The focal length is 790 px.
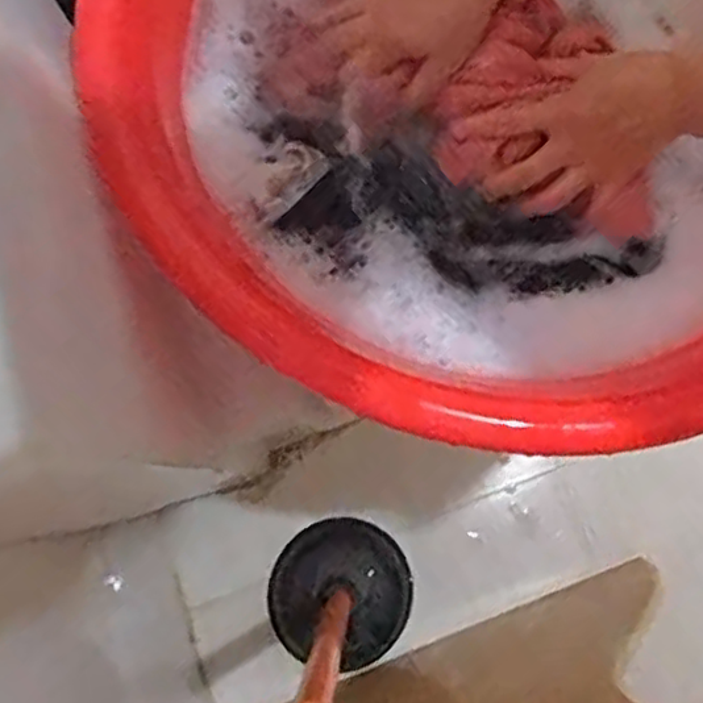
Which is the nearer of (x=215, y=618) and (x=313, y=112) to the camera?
(x=313, y=112)

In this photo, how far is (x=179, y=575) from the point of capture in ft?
3.142

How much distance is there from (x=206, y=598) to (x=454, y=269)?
595mm

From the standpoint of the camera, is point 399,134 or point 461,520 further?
point 461,520

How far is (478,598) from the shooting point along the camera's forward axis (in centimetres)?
95.3

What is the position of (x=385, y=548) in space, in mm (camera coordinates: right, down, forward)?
(41, 221, 945)

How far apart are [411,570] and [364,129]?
593 millimetres

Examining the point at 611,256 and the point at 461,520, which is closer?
the point at 611,256

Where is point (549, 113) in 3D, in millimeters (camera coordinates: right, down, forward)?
(132, -158, 502)

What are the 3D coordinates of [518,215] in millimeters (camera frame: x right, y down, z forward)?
(113, -93, 524)

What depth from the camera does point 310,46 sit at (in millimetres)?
547

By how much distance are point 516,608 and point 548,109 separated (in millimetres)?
648

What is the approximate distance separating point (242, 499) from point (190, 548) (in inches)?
3.09

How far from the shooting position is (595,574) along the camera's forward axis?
3.196 feet

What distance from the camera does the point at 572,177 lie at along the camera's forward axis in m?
0.512

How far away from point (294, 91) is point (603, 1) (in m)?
0.236

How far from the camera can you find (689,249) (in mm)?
516

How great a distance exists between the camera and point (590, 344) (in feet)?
1.676

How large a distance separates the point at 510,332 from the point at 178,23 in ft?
1.001

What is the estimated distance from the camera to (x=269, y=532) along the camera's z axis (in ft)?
3.229

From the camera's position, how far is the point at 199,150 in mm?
522
